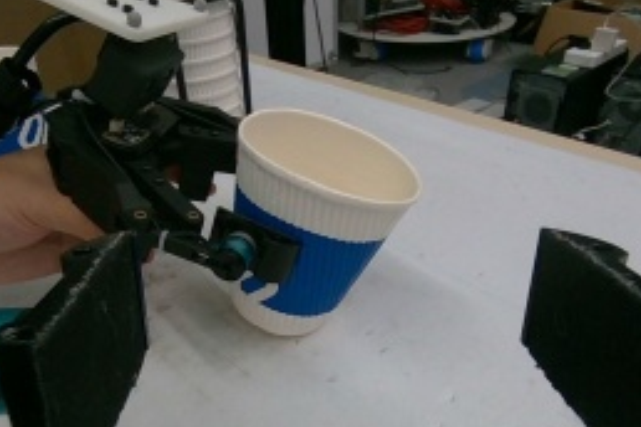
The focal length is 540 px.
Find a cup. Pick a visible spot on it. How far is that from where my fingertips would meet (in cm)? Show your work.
Where the fingertips would meet: pixel (335, 323), depth ≈ 11.2 cm
Cup: pixel (324, 194), depth ≈ 21.9 cm
Forward = object depth - fingertip depth = 21.9 - 11.2 = 10.7 cm
Right of the fingertips ≈ 0.4 cm
Down from the fingertips ≈ -4.6 cm
Total distance = √(forward² + right² + down²) = √(10.7² + 0.4² + (-4.6)²) = 11.7 cm
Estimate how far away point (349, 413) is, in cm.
24.2
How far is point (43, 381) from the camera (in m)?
0.071
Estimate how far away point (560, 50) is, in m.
1.712
